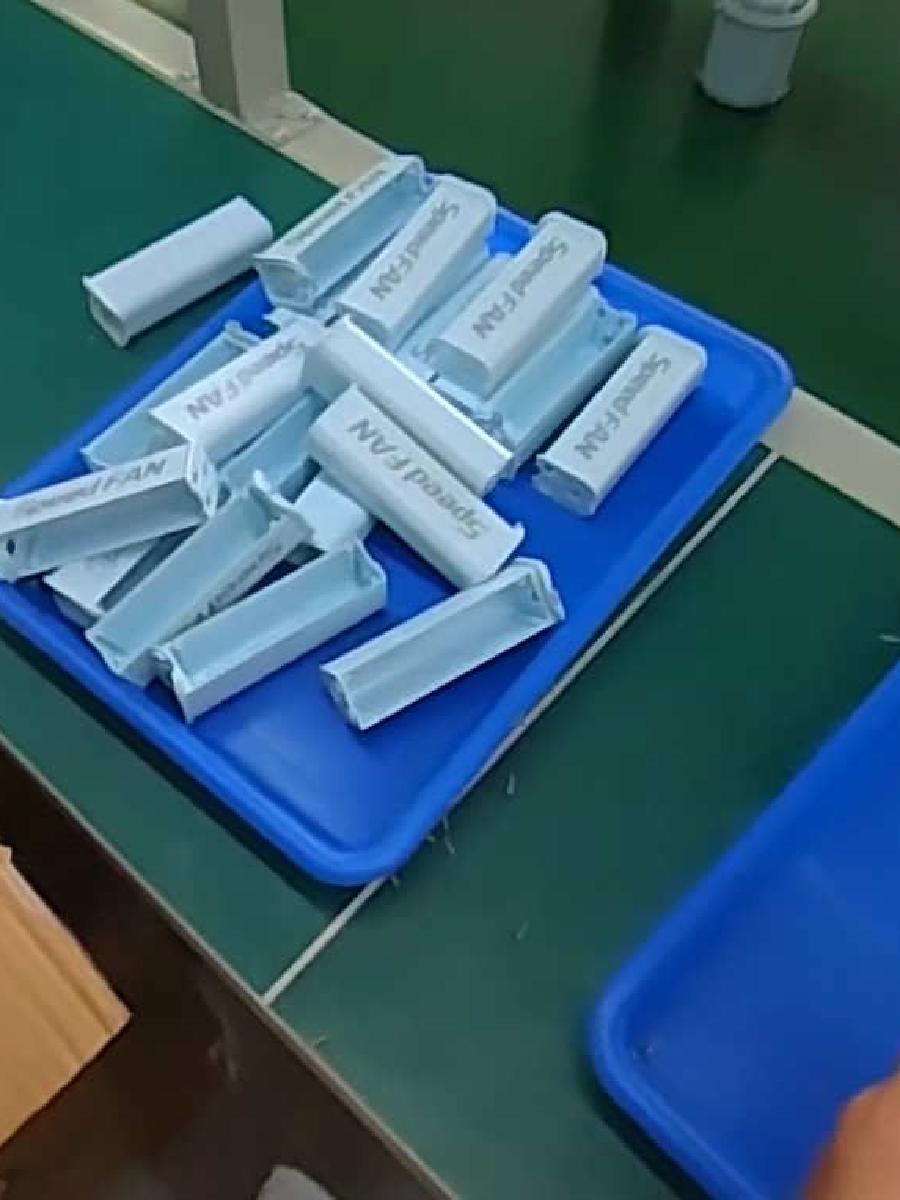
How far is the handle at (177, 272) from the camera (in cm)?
60.9
